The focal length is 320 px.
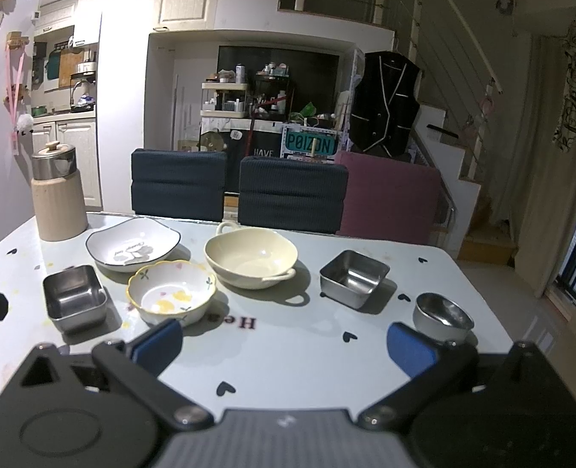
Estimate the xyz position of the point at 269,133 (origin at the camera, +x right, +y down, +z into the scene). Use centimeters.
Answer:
(-13.0, -70.3, 214.9)

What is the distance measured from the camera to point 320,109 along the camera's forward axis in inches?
93.22

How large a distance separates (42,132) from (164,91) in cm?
117.7

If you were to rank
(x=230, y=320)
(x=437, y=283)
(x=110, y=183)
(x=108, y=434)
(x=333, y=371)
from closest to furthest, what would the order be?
(x=108, y=434), (x=333, y=371), (x=230, y=320), (x=437, y=283), (x=110, y=183)

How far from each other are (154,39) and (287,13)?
3.186 ft

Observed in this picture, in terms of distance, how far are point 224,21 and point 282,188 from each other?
1437 mm

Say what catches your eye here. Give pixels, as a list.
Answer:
- small steel cup (442,316)

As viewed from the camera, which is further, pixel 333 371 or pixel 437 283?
pixel 437 283

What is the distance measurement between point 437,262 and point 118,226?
2.569 ft

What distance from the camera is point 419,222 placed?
2.121m

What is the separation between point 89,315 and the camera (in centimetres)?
37.3

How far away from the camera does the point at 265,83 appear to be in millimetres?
2100

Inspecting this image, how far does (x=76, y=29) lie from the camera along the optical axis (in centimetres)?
169.6

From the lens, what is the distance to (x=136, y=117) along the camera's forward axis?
201.6 cm

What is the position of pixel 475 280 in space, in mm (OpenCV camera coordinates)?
(1448, 339, 2137)

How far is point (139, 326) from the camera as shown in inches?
17.46

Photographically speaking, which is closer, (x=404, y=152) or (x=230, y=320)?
(x=230, y=320)

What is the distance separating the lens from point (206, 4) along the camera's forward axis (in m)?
1.667
